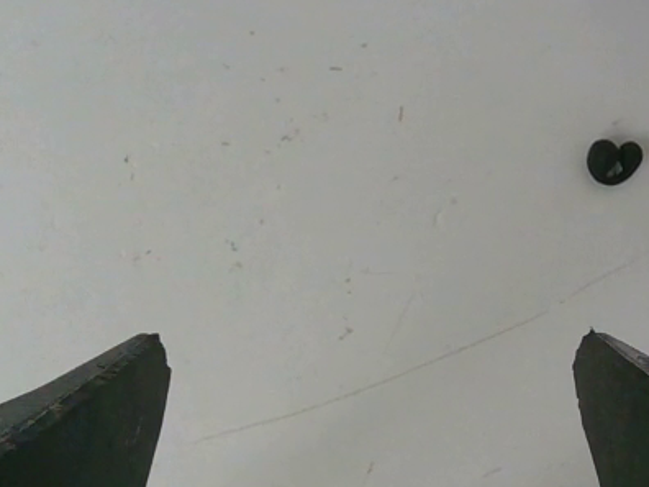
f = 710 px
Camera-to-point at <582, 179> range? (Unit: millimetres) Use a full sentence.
In camera coordinates, the point at <582, 179> has a depth of 343 millimetres.

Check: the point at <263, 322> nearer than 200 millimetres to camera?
no

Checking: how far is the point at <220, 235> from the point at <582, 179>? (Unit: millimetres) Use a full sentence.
The point at <220, 235> and the point at <582, 179> sit about 180 millimetres from each other.

